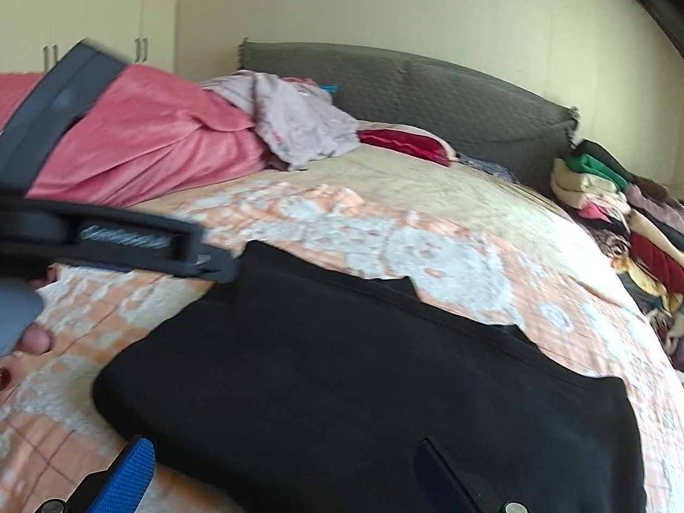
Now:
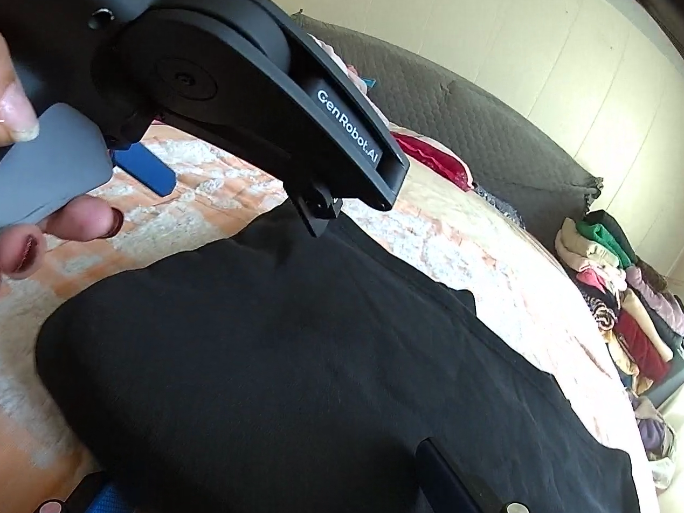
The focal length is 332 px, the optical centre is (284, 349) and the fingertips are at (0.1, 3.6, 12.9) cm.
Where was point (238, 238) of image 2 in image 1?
[207, 295]
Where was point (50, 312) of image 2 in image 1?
[96, 374]
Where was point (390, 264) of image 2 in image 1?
[327, 278]
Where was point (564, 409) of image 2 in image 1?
[522, 353]
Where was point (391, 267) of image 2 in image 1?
[328, 281]
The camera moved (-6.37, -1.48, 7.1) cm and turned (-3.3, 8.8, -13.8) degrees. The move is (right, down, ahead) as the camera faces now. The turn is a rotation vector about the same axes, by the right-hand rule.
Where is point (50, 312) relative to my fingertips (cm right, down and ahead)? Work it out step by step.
In image 1: (96, 374)
Lens distortion: too large to triangulate
Estimated depth ≈ 12.7 cm
Right of the camera ≈ -11.1 cm
Down from the camera ≈ -1.7 cm
Offset = (right, down, depth) - fingertips = (-11.1, -1.7, 12.7) - (0.1, 3.6, 12.9) = (-11.2, -5.3, -0.2) cm
Would closing now pinch that exact spot? no
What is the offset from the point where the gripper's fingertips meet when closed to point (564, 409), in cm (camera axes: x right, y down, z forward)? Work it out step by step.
In image 1: (522, 353)
Lens distortion: too large to triangulate
Estimated depth ≈ 20.0 cm
Right of the camera ≈ 23.4 cm
Down from the camera ≈ 5.0 cm
Offset = (right, down, depth) - fingertips = (23.4, 5.0, 20.0) - (0.1, 3.6, 12.9) = (23.3, 1.4, 7.1) cm
Would closing now pinch that exact spot? no
